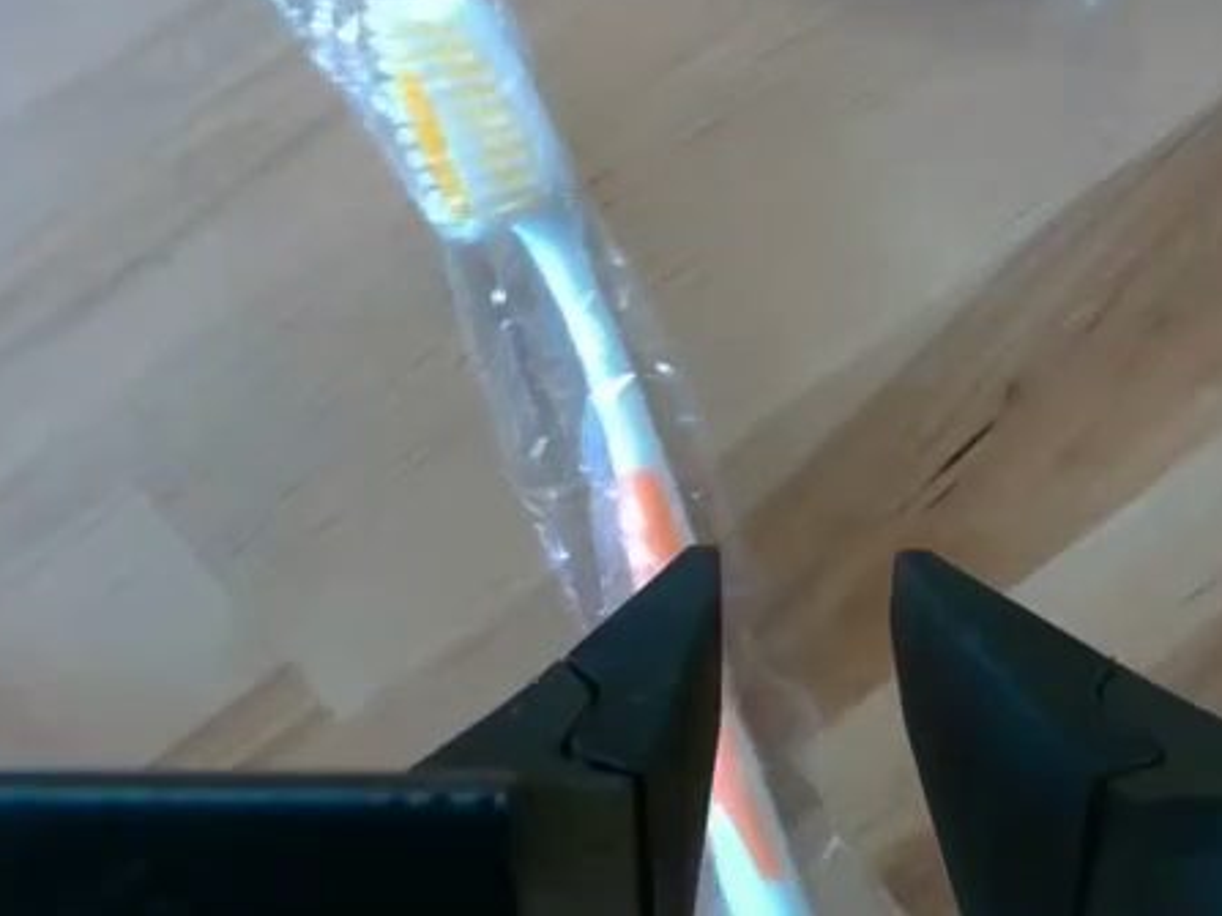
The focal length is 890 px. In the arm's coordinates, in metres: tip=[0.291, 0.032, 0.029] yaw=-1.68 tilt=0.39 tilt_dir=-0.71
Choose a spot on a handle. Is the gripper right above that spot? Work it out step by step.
Handle: at (638, 520)
Spot straight below the gripper: (755, 567)
Gap right in the picture ≈ -0.017 m
Gap up in the picture ≈ 0.008 m
Picture right, in the arm's axes = (cos(yaw), sin(yaw)) = (cos(-1.68), sin(-1.68)) = (-0.109, -0.994)
Picture up, in the arm's axes = (-sin(yaw), cos(yaw)) = (0.994, -0.109)
Move = gap right × picture right + gap up × picture up = -0.017 × (-0.109, -0.994) + 0.008 × (0.994, -0.109) = (0.010, 0.016) m
Target = tip + move = (0.291, 0.032) + (0.010, 0.016) = (0.301, 0.048) m
Length of the move = √(0.010² + 0.016²) = 0.019 m
Lined up (within 0.02 m)? 0.019 < 0.02, so yes
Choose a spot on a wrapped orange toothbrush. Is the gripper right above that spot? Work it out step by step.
Wrapped orange toothbrush: at (537, 296)
Spot straight below the gripper: (755, 567)
Gap right in the picture ≈ -0.032 m
Gap up in the picture ≈ 0.040 m
Picture right, in the arm's axes = (cos(yaw), sin(yaw)) = (cos(-1.68), sin(-1.68)) = (-0.109, -0.994)
Picture up, in the arm's axes = (-sin(yaw), cos(yaw)) = (0.994, -0.109)
Move = gap right × picture right + gap up × picture up = -0.032 × (-0.109, -0.994) + 0.040 × (0.994, -0.109) = (0.043, 0.027) m
Target = tip + move = (0.291, 0.032) + (0.043, 0.027) = (0.334, 0.059) m
Length of the move = √(0.043² + 0.027²) = 0.051 m
Lined up (within 0.02 m)? 0.051 ≥ 0.02, so no
